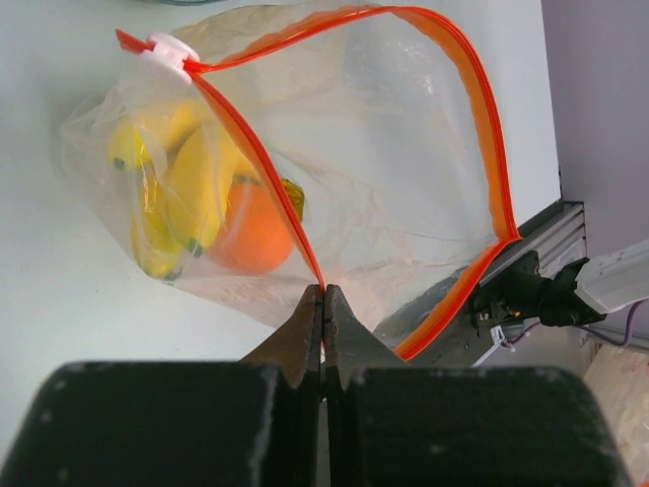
Q: Point (364,440): less than 60 mm from camera?
1: Yes
2: No
A: 1: Yes
Q: Find the distance between point (30,226) and the camera.
1: 279 mm
2: 160 mm
A: 1: 279 mm
Q: Find the difference in distance from the camera, point (336,86) versus point (194,411).
1: 185 mm
2: 391 mm
A: 2: 391 mm
Q: What is the distance between the camera and point (305,339)?
1: 94 mm
2: 45 mm
3: 21 mm
4: 197 mm
A: 1: 94 mm
Q: Now find how far point (336,86) is from point (305,339).
1: 702 mm
2: 382 mm
A: 2: 382 mm
Q: What distance is point (625,147) from the camera at?
1: 444 mm
2: 713 mm
A: 2: 713 mm
Q: How far from point (530,355) is point (364,440)?
1: 809 mm
2: 373 mm
A: 1: 809 mm
Q: How far is point (625,147) located from point (194,411)?
1: 898 mm
2: 1774 mm
A: 1: 898 mm
